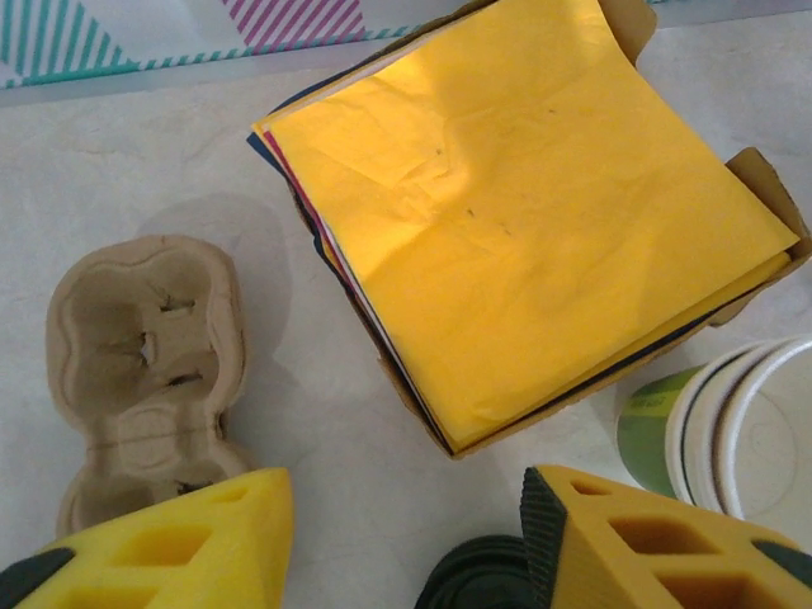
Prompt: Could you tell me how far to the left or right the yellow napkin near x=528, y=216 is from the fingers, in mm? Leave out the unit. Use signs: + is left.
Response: -68

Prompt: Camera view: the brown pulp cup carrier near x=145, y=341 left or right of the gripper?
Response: left

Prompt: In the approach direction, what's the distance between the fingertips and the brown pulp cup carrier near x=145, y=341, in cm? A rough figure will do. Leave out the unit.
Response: 19

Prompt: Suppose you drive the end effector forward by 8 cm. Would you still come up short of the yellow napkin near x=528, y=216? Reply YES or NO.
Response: YES

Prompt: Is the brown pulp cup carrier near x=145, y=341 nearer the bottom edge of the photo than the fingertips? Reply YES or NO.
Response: NO

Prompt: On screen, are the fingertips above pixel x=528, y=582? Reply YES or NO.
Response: YES

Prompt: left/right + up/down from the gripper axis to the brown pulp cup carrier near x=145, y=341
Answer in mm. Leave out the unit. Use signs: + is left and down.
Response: (159, 81)

